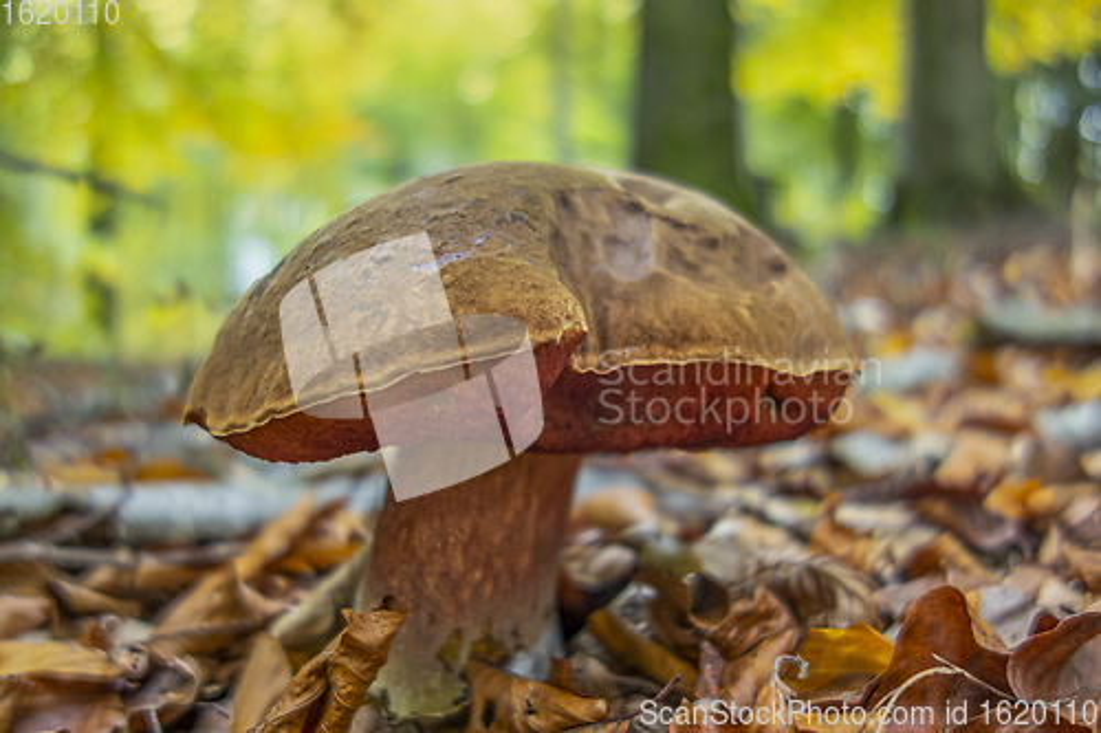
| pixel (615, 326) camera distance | 168 mm |
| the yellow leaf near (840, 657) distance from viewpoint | 183 mm |
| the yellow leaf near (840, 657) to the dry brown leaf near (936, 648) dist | 20 mm |
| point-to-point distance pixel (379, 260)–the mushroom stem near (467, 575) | 81 mm |
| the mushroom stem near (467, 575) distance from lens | 205 mm |
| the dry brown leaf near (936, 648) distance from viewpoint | 172 mm |
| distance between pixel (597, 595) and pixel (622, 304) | 100 mm |
